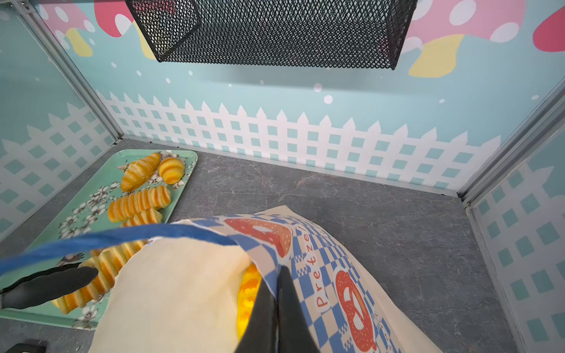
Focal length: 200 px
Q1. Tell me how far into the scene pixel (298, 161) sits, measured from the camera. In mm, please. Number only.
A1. 635

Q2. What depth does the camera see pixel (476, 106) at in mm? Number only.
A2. 394

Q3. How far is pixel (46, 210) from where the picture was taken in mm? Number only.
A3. 557

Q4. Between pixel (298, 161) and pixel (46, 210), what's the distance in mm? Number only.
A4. 737

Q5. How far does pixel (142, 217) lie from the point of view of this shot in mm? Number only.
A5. 468

